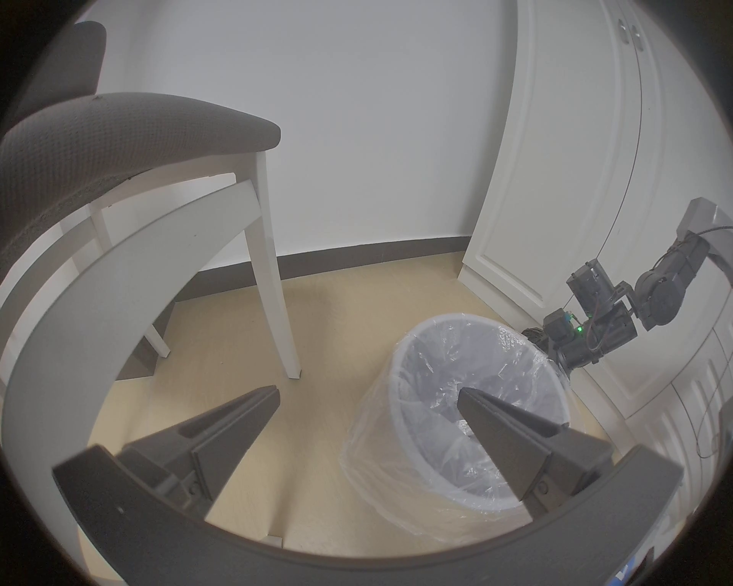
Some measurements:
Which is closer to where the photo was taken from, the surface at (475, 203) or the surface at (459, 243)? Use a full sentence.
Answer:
Weighing the surface at (475, 203) against the surface at (459, 243) for camera distance, the nearer is the surface at (475, 203).
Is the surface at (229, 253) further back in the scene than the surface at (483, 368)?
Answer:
yes
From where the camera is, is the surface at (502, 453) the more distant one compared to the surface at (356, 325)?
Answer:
no
